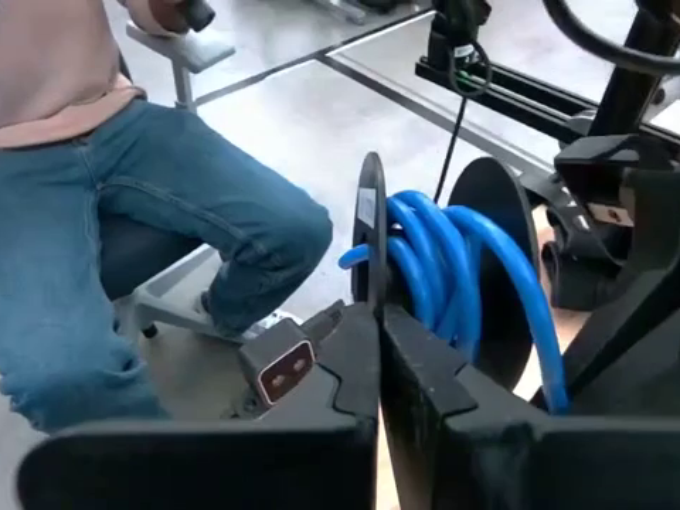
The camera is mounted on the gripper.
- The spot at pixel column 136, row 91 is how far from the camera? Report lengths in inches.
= 33
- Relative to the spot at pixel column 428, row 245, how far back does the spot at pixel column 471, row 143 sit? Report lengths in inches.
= 68
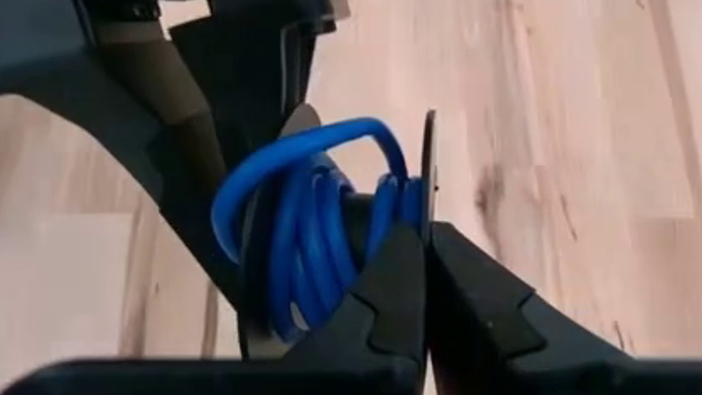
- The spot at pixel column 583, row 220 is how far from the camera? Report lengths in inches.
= 12
